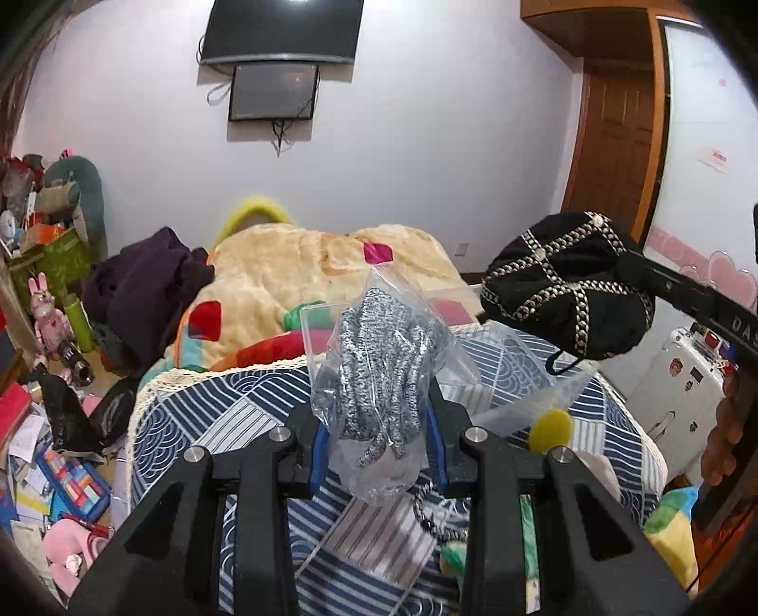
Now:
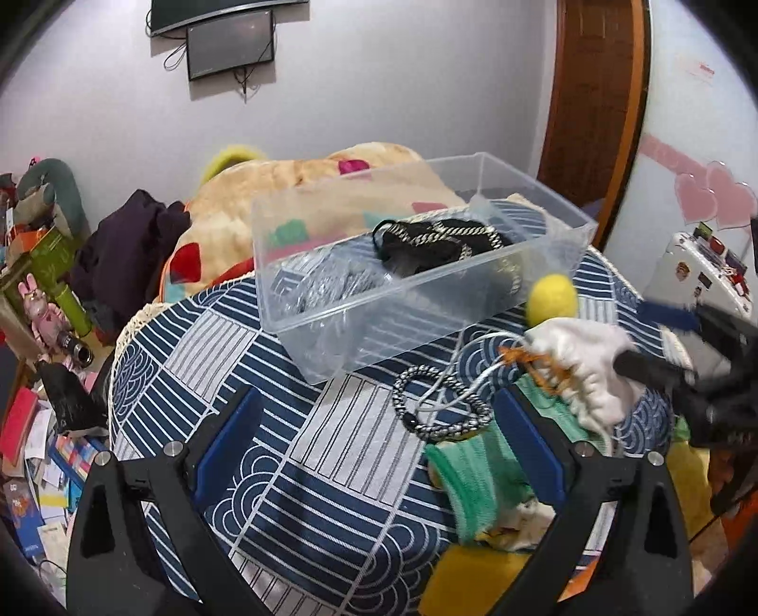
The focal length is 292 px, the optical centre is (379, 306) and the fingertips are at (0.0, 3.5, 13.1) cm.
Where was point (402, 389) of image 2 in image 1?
[422, 498]
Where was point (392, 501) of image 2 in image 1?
[406, 582]
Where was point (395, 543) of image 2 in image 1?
[407, 612]
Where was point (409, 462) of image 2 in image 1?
[423, 554]
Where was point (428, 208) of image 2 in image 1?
[446, 309]
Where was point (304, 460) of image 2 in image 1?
[336, 548]
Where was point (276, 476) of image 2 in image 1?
[311, 558]
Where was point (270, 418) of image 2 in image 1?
[306, 511]
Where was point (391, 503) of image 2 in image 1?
[406, 584]
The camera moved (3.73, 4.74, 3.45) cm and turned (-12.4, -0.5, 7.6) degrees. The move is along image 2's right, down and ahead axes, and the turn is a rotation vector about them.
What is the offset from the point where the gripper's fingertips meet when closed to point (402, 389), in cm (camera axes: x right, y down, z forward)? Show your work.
Match in image 1: (422, 498)
Lens distortion: too large to triangulate
Depth ≈ 18.7 cm
Right of the camera ≈ 1.5 cm
Down from the camera ≈ 5.5 cm
From the fingertips = (right, down, depth) - fingertips = (1.5, 5.5, 18.7) - (0.0, 3.5, 13.1) = (1.5, 2.0, 5.6) cm
Would the fingertips close on that exact spot? no
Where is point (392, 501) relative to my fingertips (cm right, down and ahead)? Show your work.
Match in image 1: (406, 582)
Lens distortion: too large to triangulate
Depth ≈ 13.9 cm
Right of the camera ≈ 0.7 cm
Down from the camera ≈ 11.1 cm
From the fingertips = (right, down, depth) - fingertips = (0.7, 11.1, 13.9) - (0.0, 3.5, 13.1) = (0.7, 7.6, 0.8) cm
Would the fingertips close on that exact spot? no
